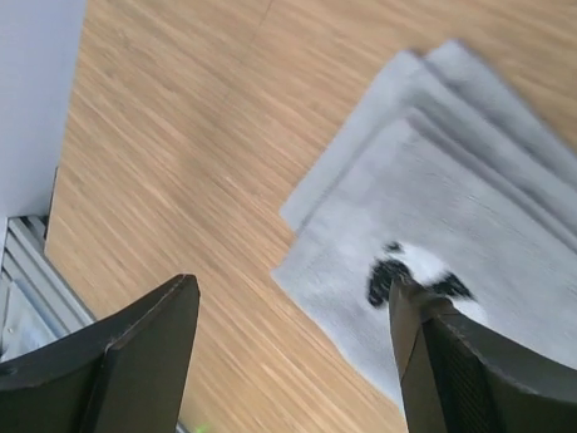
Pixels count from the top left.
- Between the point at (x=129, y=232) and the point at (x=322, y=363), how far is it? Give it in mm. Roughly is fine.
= 200
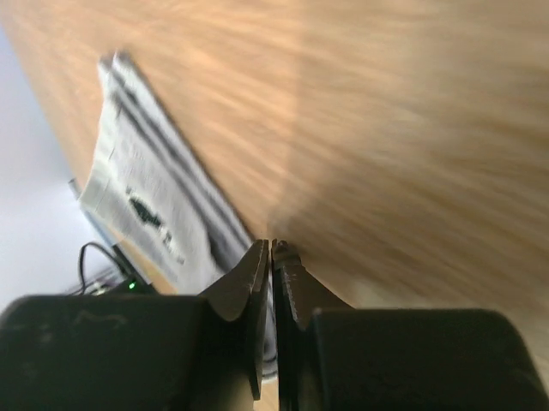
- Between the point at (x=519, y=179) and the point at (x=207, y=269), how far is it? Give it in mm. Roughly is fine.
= 175
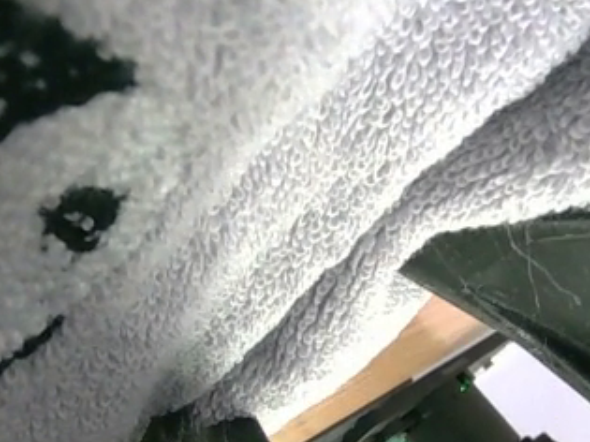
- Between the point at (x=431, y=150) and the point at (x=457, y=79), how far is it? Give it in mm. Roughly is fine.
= 10
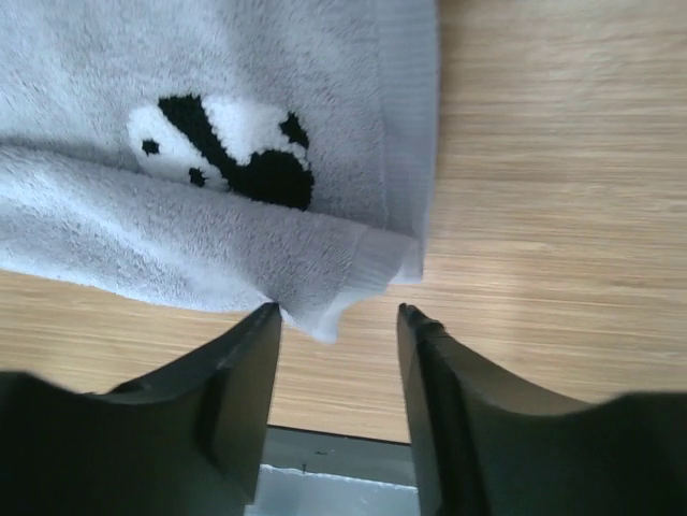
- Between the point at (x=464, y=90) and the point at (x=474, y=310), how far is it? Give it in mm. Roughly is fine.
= 109
